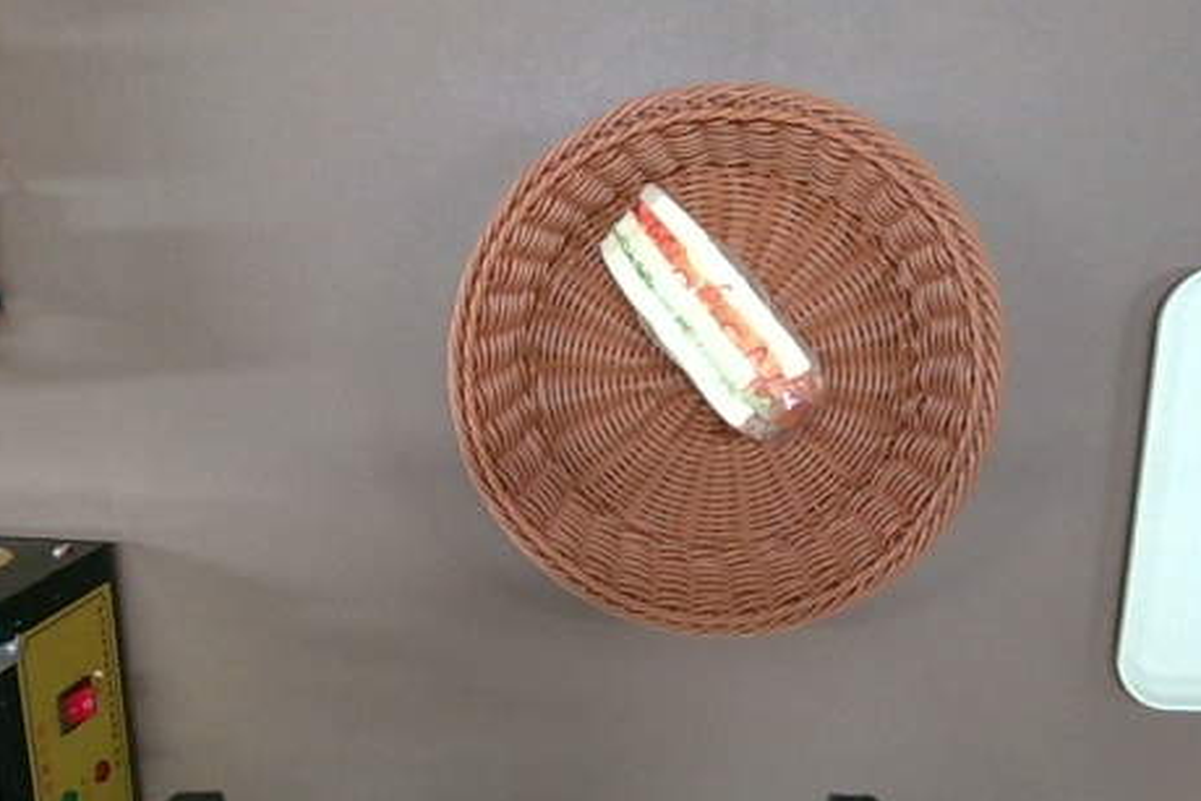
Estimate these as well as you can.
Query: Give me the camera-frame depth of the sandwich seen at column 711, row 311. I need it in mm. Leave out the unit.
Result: 485
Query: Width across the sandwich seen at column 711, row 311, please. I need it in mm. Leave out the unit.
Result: 52
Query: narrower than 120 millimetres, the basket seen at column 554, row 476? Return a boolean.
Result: False
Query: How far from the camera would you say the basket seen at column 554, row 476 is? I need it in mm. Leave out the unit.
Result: 596
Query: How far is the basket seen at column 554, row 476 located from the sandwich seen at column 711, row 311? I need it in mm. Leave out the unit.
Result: 158
